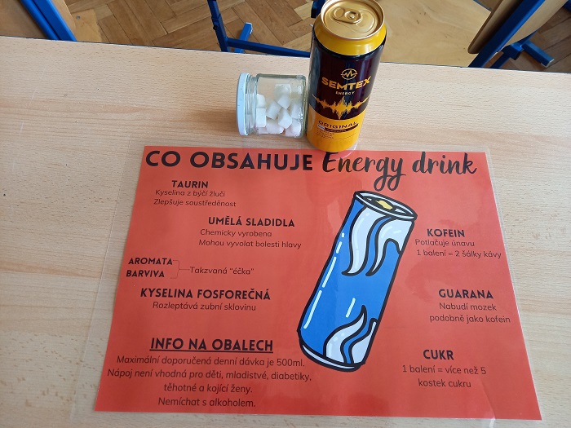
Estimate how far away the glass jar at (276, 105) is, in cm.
47.9
